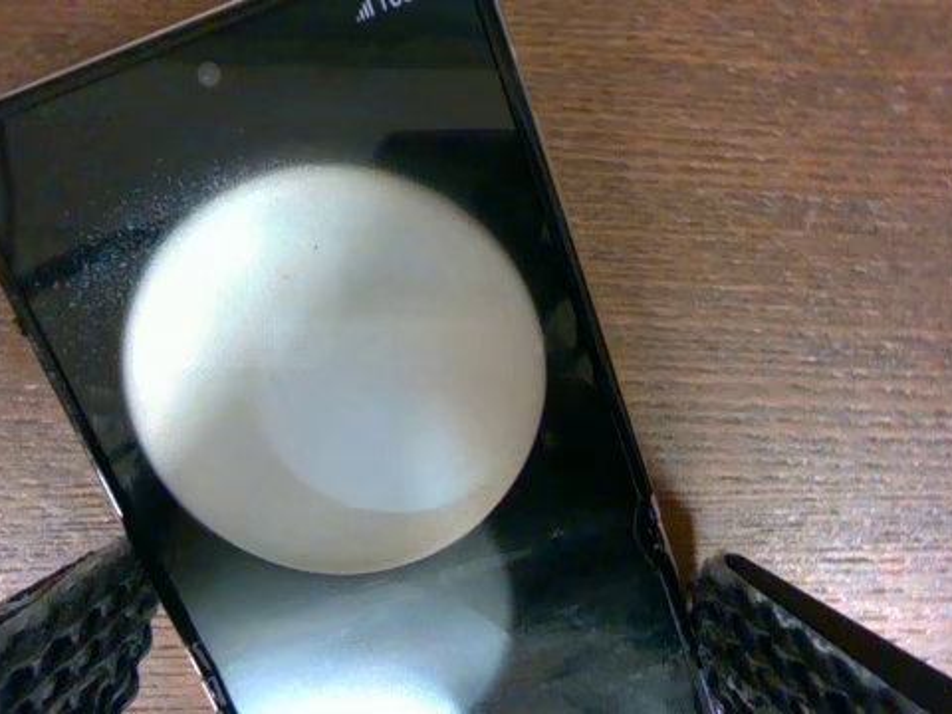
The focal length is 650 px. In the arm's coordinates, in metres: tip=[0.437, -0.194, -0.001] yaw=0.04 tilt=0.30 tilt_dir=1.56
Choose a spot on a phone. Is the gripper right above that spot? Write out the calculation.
Phone: pixel (522, 621)
Spot straight below the gripper: (430, 585)
Offset right in the image ≈ 0.014 m
Offset up in the image ≈ -0.004 m
Image right, in the arm's axes = (cos(yaw), sin(yaw)) = (cos(0.04), sin(0.04)) = (0.999, 0.040)
Image up, in the arm's axes = (-sin(yaw), cos(yaw)) = (-0.040, 0.999)
Move = offset right × image right + offset up × image up = 0.014 × (0.999, 0.040) + (-0.004) × (-0.040, 0.999) = (0.014, -0.003) m
Target = tip + move = (0.437, -0.194) + (0.014, -0.003) = (0.451, -0.197) m
Length of the move = √(0.014² + (-0.003)²) = 0.014 m
Lined up (within 0.02 m)? 0.014 < 0.02, so yes
